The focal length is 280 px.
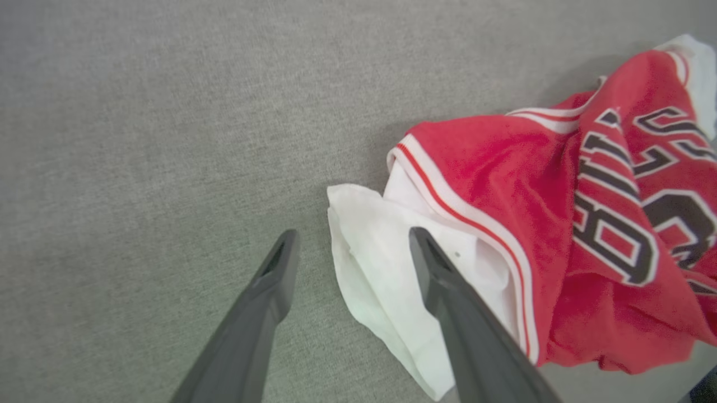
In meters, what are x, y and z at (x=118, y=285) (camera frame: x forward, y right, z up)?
(0.145, -0.129, -0.049)

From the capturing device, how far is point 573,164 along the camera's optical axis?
0.182m

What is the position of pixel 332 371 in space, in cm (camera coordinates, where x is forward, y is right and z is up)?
(16.5, -1.5, -10.6)

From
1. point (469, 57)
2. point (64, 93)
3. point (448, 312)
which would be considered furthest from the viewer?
point (469, 57)

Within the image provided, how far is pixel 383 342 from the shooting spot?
0.522ft

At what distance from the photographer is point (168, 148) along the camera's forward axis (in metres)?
0.157

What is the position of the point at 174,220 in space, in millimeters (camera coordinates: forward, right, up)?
(155, -103, -15)

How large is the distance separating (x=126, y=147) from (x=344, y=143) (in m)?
0.125

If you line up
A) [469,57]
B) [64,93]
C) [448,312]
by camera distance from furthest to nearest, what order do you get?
[469,57], [64,93], [448,312]

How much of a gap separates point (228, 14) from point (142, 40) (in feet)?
0.174

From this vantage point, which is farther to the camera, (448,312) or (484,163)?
(484,163)

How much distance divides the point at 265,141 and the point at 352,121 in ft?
0.190

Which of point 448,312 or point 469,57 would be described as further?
point 469,57

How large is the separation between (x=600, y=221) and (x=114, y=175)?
0.913 feet

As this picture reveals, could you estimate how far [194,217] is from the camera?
0.517 feet

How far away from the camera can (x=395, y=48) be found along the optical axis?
0.201 metres

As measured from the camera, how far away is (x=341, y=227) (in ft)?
0.510

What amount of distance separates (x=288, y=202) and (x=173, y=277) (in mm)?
75

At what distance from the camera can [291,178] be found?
172 millimetres

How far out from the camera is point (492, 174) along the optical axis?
0.558ft

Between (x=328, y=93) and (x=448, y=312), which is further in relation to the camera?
(x=328, y=93)

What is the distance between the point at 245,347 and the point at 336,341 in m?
0.119

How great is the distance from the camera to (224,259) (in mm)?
160
